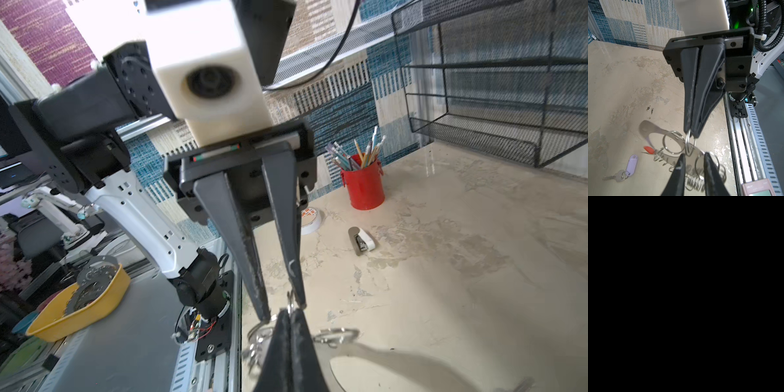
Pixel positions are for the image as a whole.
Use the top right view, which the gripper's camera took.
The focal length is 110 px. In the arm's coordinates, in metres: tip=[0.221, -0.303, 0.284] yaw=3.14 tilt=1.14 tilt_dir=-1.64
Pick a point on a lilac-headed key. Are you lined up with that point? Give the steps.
Lilac-headed key: pixel (631, 164)
Where the gripper would land, going straight down: (683, 177)
Error right in the image: about -0.145 m
Error up in the image: about 0.029 m
Image right, in the arm's axes = (cos(yaw), sin(yaw)) = (cos(3.14), sin(3.14)) = (-1.000, 0.002)
Image up, in the arm's axes = (-sin(yaw), cos(yaw)) = (-0.002, -1.000)
Move = error right * image right + error up * image up = -0.145 * (-1.000, 0.002) + 0.029 * (-0.002, -1.000) = (0.145, -0.029) m
Goal = tip + move = (0.221, -0.303) + (0.145, -0.029) = (0.366, -0.332) m
Distance to move = sqrt(0.145^2 + (-0.029)^2) = 0.148 m
Lined up (within 0.02 m)? 0.148 >= 0.02, so no
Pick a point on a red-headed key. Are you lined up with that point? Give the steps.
Red-headed key: pixel (648, 149)
Where the gripper would land, going straight down: (683, 177)
Error right in the image: about -0.108 m
Error up in the image: about 0.066 m
Image right, in the arm's axes = (cos(yaw), sin(yaw)) = (cos(3.14), sin(3.14)) = (-1.000, 0.002)
Image up, in the arm's axes = (-sin(yaw), cos(yaw)) = (-0.002, -1.000)
Move = error right * image right + error up * image up = -0.108 * (-1.000, 0.002) + 0.066 * (-0.002, -1.000) = (0.108, -0.066) m
Goal = tip + move = (0.221, -0.303) + (0.108, -0.066) = (0.329, -0.369) m
Distance to move = sqrt(0.108^2 + (-0.066)^2) = 0.127 m
Lined up (within 0.02 m)? 0.127 >= 0.02, so no
